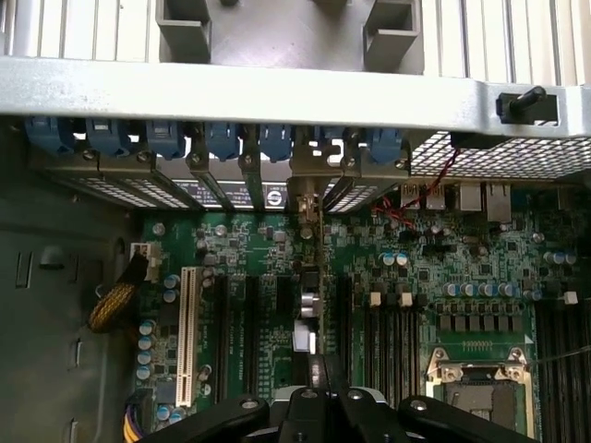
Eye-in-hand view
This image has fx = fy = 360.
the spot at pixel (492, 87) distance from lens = 10.9 cm
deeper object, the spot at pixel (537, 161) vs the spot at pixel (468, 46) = The spot at pixel (468, 46)
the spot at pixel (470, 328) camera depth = 24.6 cm
